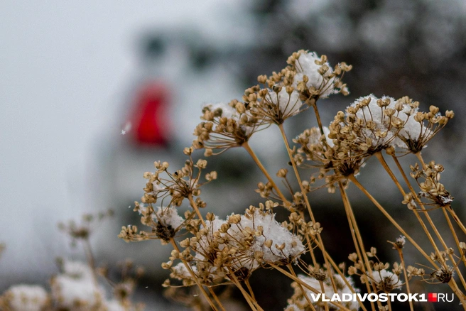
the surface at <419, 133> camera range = 27.4 centimetres
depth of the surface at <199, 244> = 26.6 centimetres
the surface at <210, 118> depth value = 26.7 centimetres
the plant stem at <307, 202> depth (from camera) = 27.7 centimetres
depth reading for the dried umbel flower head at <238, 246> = 26.5 centimetres
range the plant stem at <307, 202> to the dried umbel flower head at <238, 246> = 3.7 centimetres
